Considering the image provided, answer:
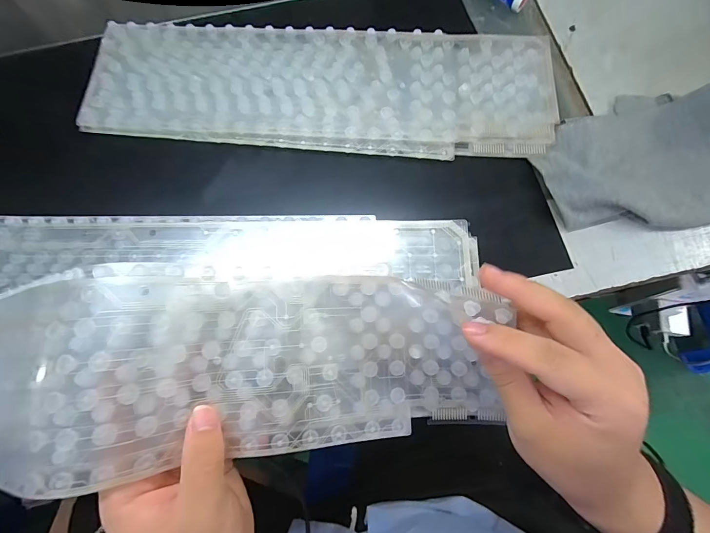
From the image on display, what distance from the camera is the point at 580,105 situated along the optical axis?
0.294 metres

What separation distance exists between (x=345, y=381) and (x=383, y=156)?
182mm

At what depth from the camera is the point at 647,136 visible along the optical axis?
276 millimetres

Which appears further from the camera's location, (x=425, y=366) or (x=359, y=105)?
(x=359, y=105)

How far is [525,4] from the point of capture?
325 mm

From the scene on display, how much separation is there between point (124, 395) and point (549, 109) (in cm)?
36.4

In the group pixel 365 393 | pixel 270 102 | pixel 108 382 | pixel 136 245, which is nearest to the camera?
pixel 108 382

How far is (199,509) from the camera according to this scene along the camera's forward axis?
0.584 ft

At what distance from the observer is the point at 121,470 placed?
0.584 feet

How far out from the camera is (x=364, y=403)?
8.93 inches

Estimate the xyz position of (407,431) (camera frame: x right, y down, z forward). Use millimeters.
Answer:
(37, 114, 229)

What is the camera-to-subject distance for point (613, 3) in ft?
1.071

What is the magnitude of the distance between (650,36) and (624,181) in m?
0.171

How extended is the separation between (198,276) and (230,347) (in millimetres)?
50

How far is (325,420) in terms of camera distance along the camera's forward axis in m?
0.218

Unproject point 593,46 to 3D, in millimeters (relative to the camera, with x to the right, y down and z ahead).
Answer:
(224, -206, 311)

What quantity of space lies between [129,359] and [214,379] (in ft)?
0.161

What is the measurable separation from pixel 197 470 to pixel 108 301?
0.356 ft

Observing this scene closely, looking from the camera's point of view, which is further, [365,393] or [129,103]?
[129,103]

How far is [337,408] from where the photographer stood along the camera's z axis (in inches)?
8.71

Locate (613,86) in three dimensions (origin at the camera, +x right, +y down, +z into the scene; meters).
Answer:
(0.231, -0.161, 0.295)

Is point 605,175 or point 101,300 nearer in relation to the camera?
point 101,300

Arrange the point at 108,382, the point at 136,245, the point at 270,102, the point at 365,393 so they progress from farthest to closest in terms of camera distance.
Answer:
the point at 270,102 → the point at 136,245 → the point at 365,393 → the point at 108,382
